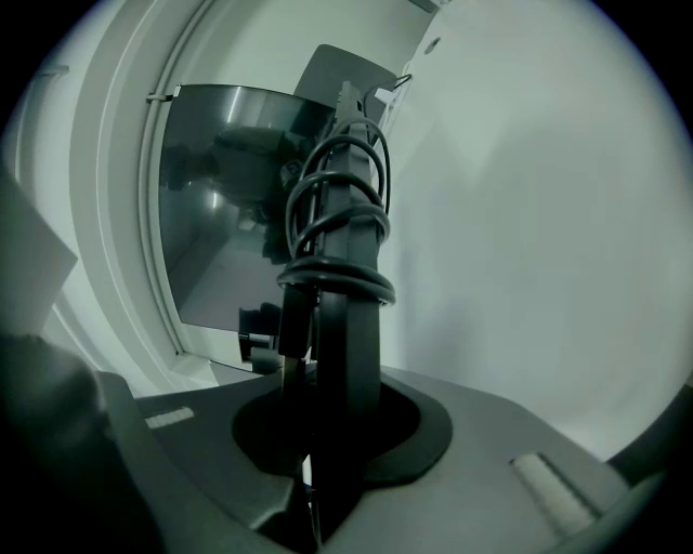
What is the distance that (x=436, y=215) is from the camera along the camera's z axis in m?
0.164

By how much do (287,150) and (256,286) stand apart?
1.002 ft

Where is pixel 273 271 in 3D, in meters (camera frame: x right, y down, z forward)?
(-0.171, -0.019, 0.363)

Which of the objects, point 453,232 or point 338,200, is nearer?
point 338,200

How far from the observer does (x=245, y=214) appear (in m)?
0.283

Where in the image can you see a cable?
(335, 284)

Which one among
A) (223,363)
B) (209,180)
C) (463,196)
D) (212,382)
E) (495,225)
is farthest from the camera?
(223,363)

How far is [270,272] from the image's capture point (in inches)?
14.30

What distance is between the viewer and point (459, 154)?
0.134 metres

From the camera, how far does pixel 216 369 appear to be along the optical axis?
632 mm

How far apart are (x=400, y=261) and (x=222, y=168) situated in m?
0.352

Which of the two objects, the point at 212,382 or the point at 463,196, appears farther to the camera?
the point at 212,382

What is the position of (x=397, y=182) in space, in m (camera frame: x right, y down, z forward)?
(0.087, -0.165, 0.247)

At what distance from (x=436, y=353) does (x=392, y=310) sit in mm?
86

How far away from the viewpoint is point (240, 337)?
44.10 inches

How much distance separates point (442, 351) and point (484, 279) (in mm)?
74

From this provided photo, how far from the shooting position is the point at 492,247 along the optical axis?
0.340 ft

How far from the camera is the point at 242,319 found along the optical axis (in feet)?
1.378
